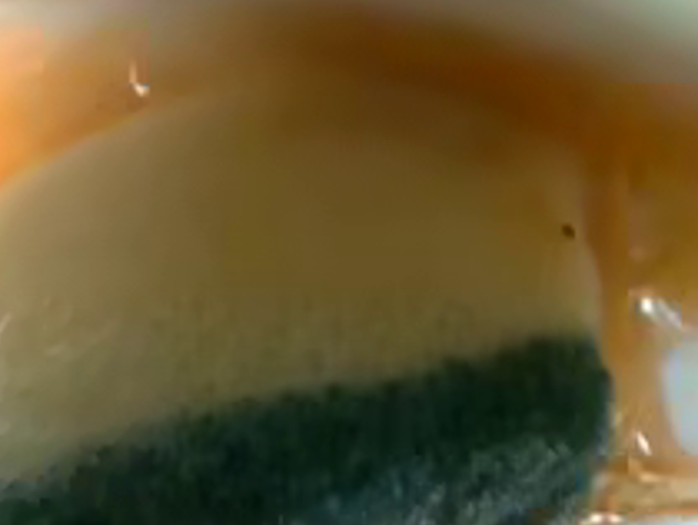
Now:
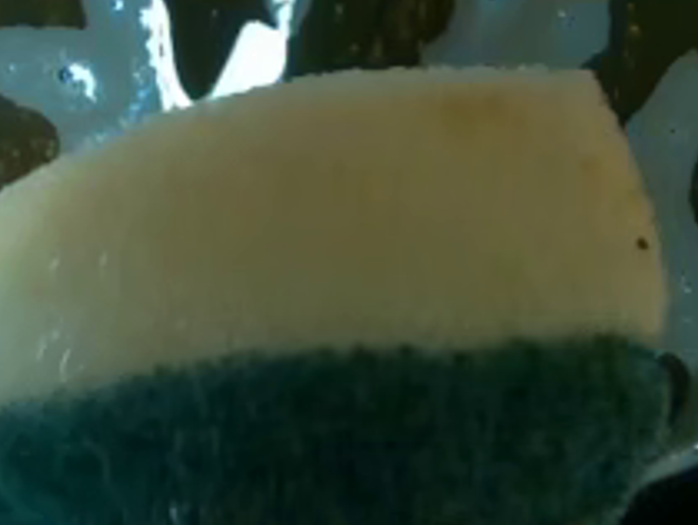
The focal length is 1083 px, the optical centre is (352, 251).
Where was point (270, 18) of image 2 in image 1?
out of view
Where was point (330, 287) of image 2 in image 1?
moved
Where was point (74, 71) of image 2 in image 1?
out of view
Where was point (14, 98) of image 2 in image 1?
out of view
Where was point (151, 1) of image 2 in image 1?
out of view
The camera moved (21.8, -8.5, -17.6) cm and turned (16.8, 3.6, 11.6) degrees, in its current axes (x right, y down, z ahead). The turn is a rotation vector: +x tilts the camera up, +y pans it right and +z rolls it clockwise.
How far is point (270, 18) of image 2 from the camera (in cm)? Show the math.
In image 1: out of view, so can't triangulate
Depth by eye ~ 20.4 cm
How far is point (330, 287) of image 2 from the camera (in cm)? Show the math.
In image 1: it moved, so can't triangulate
Depth by eye ~ 7.2 cm
